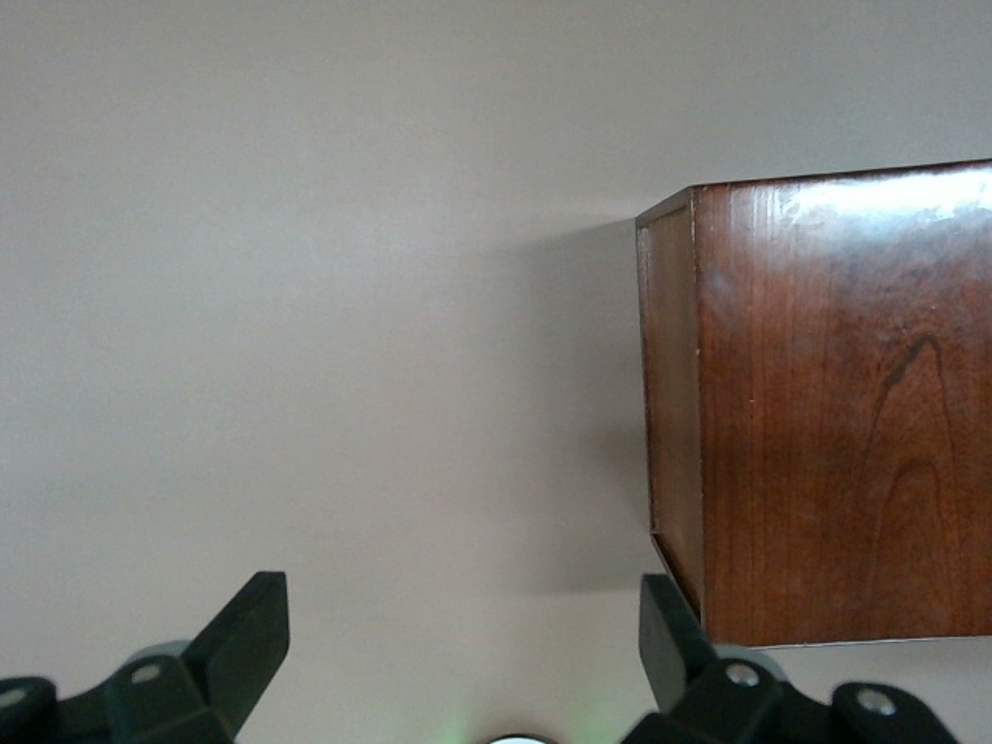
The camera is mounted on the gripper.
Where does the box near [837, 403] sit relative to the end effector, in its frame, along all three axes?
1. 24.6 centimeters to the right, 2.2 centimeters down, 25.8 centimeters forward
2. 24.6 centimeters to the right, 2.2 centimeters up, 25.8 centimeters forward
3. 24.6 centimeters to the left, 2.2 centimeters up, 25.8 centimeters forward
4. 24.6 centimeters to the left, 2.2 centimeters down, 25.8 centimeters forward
2.
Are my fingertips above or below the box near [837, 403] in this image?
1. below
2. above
1.
